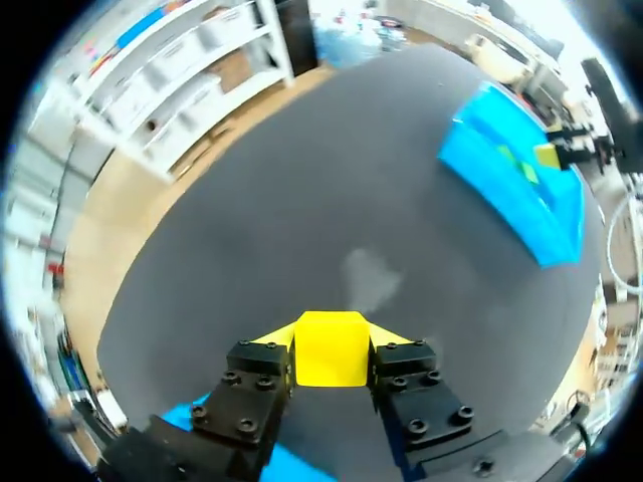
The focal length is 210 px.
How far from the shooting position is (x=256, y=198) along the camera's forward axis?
22.9 centimetres

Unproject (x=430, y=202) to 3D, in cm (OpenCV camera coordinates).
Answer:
(11.2, -4.9, 21.8)

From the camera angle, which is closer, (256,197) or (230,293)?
(230,293)

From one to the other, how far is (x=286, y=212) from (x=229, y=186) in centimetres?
8.8

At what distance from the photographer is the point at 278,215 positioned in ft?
0.732

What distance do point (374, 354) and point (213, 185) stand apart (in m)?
0.264

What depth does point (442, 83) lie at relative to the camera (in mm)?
268

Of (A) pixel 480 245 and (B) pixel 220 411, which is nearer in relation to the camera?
(B) pixel 220 411

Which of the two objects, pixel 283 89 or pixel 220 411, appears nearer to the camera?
pixel 220 411

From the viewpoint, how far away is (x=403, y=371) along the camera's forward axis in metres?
0.068

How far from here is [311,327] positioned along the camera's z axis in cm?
9.2

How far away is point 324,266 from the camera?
209 mm

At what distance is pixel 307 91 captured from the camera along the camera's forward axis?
0.266 meters

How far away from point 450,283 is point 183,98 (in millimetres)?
1440

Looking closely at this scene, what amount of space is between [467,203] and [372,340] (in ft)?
0.708

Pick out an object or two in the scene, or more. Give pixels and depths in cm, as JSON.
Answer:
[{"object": "yellow cube", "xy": [330, 349], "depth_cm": 9.0}]

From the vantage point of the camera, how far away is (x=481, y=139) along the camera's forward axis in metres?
0.151

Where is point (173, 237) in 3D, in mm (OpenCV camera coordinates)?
(-211, -11, 226)
